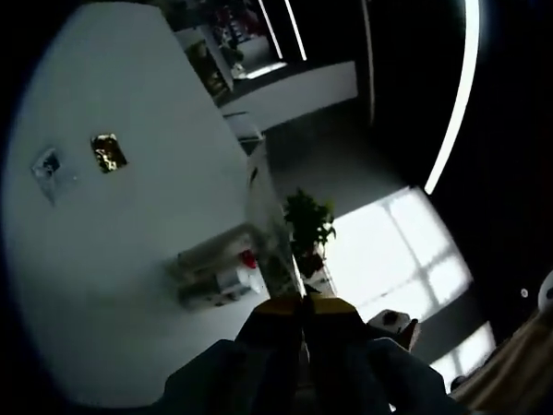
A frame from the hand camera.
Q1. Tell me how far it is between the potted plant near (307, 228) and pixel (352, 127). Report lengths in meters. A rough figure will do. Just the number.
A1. 2.8

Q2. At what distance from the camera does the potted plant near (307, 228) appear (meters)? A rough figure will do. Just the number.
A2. 1.0

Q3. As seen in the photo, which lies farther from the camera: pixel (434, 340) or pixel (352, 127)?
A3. pixel (352, 127)

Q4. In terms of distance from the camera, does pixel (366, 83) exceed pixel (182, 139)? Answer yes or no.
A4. Yes.

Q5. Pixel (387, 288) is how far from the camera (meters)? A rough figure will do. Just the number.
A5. 1.9

